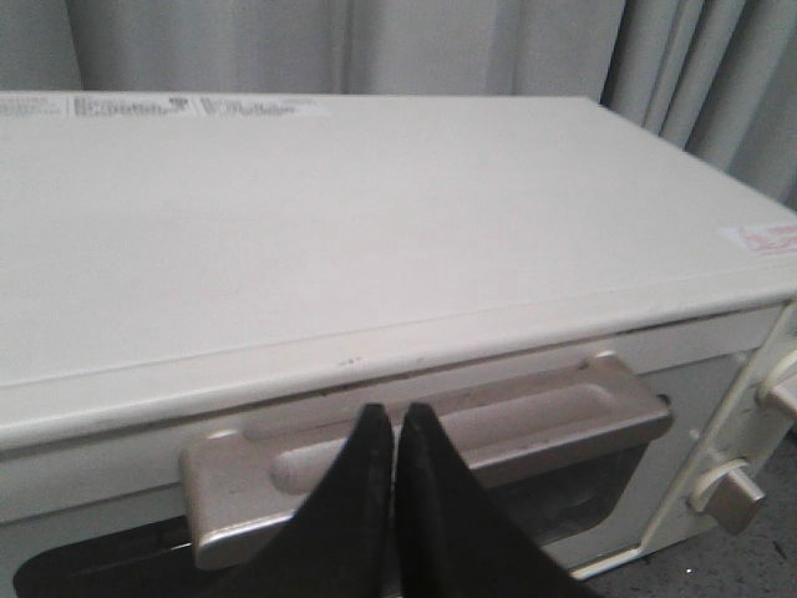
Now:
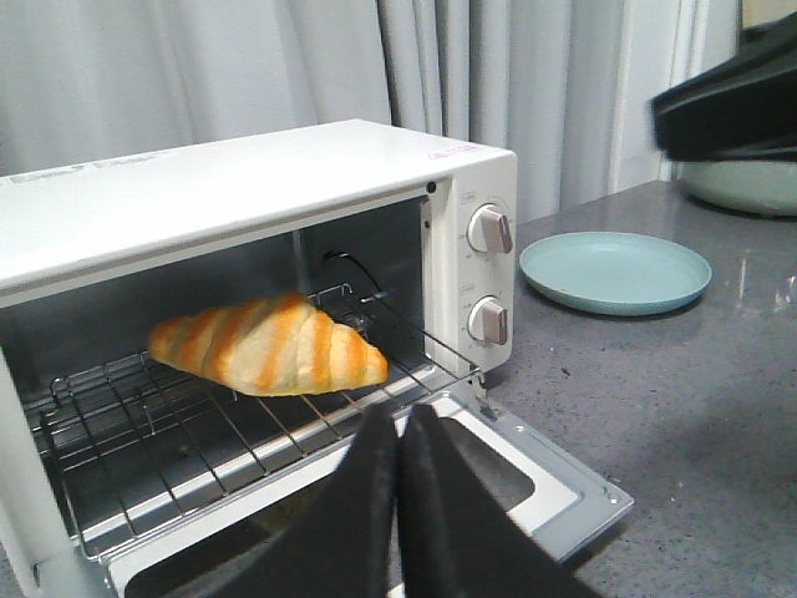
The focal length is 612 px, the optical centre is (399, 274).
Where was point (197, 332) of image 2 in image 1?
hidden
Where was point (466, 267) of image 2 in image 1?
[734, 423]
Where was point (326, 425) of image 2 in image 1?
hidden
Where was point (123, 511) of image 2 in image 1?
out of view
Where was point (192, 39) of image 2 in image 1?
out of view
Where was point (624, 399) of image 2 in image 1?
out of view
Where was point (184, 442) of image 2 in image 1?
hidden
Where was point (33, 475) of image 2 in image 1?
out of view
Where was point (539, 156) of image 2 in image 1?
[767, 173]
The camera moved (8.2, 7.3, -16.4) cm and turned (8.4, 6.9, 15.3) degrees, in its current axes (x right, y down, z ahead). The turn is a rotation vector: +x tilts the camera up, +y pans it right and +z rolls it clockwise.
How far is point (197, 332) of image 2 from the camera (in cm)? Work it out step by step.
Same point in image 1: hidden, so can't triangulate
Depth by eye: about 40.2 cm
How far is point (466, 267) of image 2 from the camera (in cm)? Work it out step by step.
Same point in image 1: (734, 423)
Lens distortion: small
With the camera's turn undone = (734, 423) rotated by (-8.4, -6.9, -15.3) degrees = (692, 425)
Disparity in x = 692 - 466 = 226 px
Pixels from centre = 692 - 399 = 293 px
Depth = (focal length * move right - pixels from centre * move ahead) / disparity = (612 * 8.2 - 293 * (-16.4)) / 226 = (5018.4 - (-4805.2)) / 226 = 9823.6 / 226 = 43.5 cm
